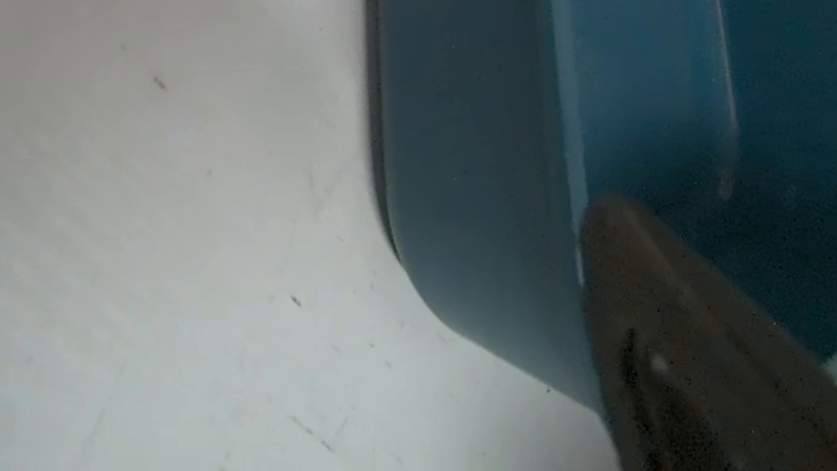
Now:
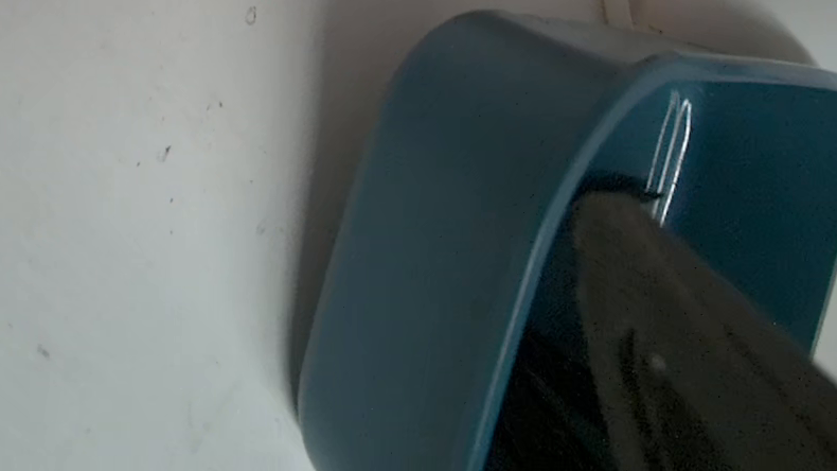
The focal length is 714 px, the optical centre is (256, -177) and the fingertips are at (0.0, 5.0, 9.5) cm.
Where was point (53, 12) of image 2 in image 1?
out of view
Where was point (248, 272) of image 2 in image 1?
[356, 43]
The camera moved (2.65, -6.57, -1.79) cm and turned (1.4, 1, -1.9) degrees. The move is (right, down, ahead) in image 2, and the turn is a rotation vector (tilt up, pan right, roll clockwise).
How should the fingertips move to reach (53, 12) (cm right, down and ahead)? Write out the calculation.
Match in image 1: out of view, so can't triangulate
Depth by eye ≈ 19.5 cm
Right of the camera ≈ -5.5 cm
Down from the camera ≈ 4.8 cm
From the fingertips = (right, down, depth) - fingertips = (-5.5, 4.8, 19.5) - (0.0, 5.0, 9.5) = (-5.5, -0.2, 10.0) cm
Would the fingertips close on that exact spot? no
